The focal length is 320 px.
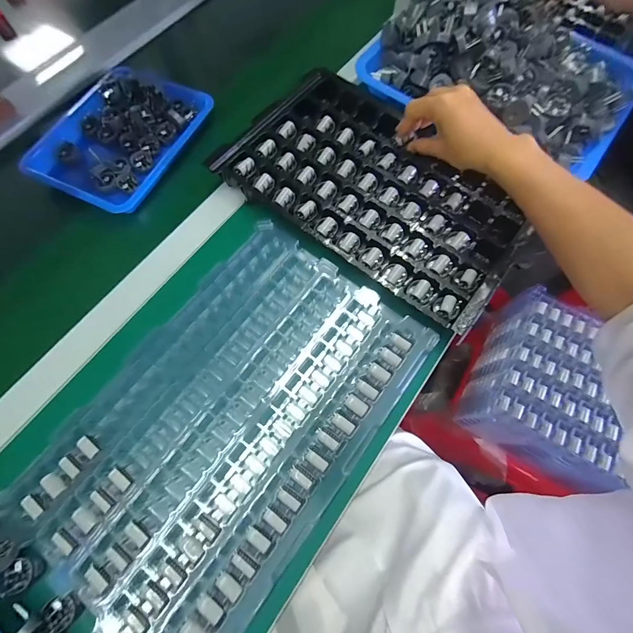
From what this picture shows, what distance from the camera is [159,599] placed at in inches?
10.28

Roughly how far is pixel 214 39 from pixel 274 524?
844 mm

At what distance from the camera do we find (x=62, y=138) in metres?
0.435

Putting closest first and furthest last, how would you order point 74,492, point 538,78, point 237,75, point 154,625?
point 154,625 < point 74,492 < point 538,78 < point 237,75

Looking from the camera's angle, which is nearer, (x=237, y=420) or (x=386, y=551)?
(x=237, y=420)

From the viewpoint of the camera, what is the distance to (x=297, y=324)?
0.339 meters

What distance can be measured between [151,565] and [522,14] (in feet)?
2.273

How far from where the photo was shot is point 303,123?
41.5 centimetres

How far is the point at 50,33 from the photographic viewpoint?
0.661 meters

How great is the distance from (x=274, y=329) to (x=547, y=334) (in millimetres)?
427

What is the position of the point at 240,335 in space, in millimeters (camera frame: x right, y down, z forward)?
(-78, 20, 333)

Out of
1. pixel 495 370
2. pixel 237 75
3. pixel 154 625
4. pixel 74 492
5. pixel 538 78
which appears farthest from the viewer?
pixel 237 75

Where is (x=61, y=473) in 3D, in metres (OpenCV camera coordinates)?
(-0.227, 0.140, 0.289)

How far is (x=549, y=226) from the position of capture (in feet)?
0.966

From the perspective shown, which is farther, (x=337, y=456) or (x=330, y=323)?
(x=330, y=323)

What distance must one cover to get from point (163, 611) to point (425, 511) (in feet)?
1.026

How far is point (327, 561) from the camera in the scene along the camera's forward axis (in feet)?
1.376

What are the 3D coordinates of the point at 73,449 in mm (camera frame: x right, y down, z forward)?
(-220, 121, 294)

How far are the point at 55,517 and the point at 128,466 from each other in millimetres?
66

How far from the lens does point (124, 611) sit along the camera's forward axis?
0.256m

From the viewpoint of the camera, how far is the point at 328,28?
64.6 centimetres

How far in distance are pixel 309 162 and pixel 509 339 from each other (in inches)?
15.76

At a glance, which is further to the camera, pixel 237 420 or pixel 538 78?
pixel 538 78
